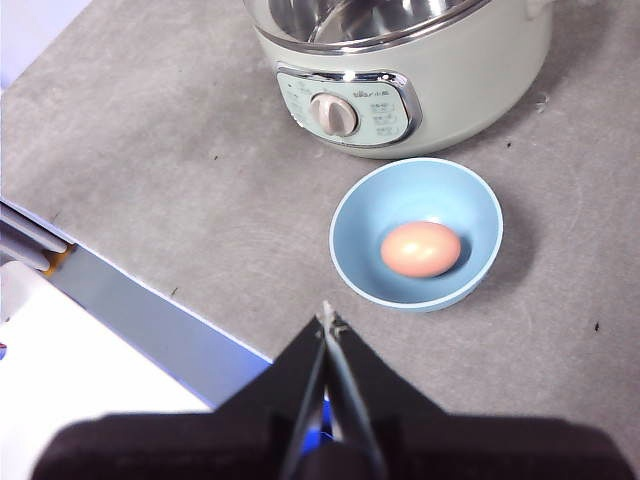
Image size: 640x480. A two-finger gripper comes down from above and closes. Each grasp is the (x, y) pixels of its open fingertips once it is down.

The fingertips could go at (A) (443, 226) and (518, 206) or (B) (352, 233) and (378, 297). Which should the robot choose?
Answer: A

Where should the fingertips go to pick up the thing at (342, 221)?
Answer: [[329, 273], [405, 250]]

